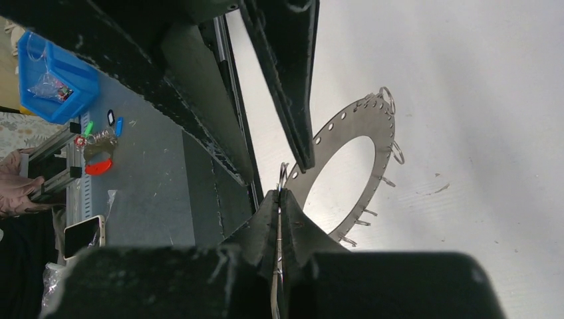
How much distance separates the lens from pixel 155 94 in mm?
94

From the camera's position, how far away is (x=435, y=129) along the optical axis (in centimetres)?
33.2

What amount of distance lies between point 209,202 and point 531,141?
439mm

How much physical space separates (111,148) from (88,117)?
16.3cm

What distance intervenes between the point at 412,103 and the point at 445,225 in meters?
0.148

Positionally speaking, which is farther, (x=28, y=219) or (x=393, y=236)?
(x=28, y=219)

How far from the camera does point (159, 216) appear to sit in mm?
556

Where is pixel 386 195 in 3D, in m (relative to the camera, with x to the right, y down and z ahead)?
(0.127, 0.041, 0.350)

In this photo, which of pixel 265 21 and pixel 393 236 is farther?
pixel 393 236

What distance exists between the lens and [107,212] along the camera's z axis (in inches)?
25.57

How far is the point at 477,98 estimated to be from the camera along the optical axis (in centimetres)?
31.5

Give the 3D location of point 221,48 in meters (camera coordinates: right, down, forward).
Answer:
(-0.112, -0.211, 0.530)

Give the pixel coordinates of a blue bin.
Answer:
(50, 73)

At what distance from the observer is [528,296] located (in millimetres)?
272

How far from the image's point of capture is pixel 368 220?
0.356 meters

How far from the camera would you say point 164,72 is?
8.9 cm

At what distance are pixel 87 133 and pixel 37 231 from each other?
1.417ft
